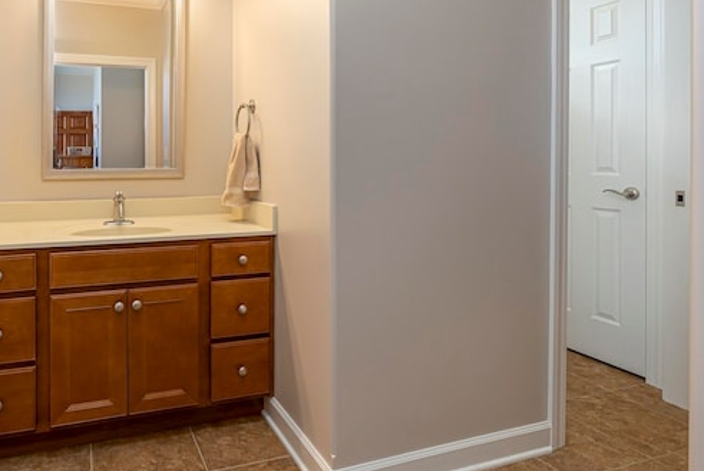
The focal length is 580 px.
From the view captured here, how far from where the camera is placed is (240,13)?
9.17ft

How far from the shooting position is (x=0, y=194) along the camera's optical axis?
8.24 feet

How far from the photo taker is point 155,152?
2786 millimetres

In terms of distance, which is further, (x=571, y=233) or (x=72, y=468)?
(x=571, y=233)

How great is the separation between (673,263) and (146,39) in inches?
107

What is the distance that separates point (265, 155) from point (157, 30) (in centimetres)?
89

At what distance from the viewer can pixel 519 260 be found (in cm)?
217

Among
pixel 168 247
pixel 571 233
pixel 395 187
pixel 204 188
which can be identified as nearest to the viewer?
pixel 395 187

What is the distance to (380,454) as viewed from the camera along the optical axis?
77.0 inches

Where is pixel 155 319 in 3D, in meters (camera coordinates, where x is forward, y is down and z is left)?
(2.26, 0.33, 0.78)

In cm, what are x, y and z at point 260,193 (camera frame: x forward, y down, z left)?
(260, -19, 42)

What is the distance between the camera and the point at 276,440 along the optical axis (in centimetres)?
234

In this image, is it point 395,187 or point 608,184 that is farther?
point 608,184

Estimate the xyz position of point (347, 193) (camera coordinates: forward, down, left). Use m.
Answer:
(1.84, -0.14, 0.02)

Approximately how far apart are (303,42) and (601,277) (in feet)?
7.31

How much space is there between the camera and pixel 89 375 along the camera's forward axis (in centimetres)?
216

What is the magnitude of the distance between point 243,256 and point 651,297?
80.7 inches

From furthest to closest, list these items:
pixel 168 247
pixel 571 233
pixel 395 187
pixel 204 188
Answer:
pixel 571 233 > pixel 204 188 > pixel 168 247 > pixel 395 187

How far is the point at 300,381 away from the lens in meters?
2.16

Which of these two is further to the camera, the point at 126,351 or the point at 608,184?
the point at 608,184

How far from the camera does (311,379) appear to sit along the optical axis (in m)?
2.05

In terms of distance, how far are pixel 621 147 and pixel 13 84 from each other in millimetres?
3031

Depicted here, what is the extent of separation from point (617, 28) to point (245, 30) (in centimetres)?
196
